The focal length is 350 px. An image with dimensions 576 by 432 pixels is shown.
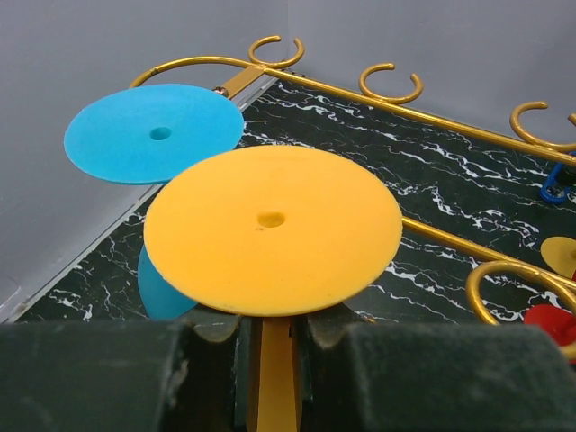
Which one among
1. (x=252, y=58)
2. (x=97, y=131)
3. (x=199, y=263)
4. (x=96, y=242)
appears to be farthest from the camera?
(x=96, y=242)

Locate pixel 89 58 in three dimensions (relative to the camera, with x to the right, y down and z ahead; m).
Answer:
(-0.248, -0.207, 0.452)

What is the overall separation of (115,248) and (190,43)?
0.359m

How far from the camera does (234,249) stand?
0.306 ft

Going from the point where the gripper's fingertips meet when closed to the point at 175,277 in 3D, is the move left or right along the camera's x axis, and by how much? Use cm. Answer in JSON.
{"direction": "left", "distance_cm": 2.4}

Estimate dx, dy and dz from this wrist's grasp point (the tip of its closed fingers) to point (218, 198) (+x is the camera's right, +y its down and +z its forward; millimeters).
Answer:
(-18, -25, -39)

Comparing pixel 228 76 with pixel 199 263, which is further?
pixel 228 76

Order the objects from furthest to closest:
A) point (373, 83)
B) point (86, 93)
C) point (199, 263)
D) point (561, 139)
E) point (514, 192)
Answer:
point (373, 83) > point (561, 139) > point (514, 192) > point (86, 93) > point (199, 263)

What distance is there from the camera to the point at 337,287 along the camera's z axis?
0.083m

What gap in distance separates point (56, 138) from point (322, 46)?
1.969 ft

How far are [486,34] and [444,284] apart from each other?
1.514 ft

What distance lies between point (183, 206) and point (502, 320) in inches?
18.76

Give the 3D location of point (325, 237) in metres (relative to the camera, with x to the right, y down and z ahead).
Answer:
(0.012, 0.005, 0.097)

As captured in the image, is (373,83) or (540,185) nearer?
(540,185)

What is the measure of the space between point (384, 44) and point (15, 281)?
0.769m

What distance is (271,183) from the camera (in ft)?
0.384

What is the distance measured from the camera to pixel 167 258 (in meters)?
0.091

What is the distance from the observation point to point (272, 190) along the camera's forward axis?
114 mm

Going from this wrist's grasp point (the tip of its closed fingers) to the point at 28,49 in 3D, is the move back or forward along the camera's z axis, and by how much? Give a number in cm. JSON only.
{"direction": "forward", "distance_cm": 24.0}

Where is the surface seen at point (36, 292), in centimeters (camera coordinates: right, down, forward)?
(-33.7, 10.2, 48.0)

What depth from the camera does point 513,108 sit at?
67.4cm

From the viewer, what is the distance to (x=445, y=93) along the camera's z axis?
0.721 m

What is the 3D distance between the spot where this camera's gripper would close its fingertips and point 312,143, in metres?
0.551

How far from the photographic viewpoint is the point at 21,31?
37.8cm

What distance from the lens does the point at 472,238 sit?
0.525 m

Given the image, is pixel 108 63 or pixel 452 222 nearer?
pixel 108 63

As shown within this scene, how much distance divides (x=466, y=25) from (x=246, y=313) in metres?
0.740
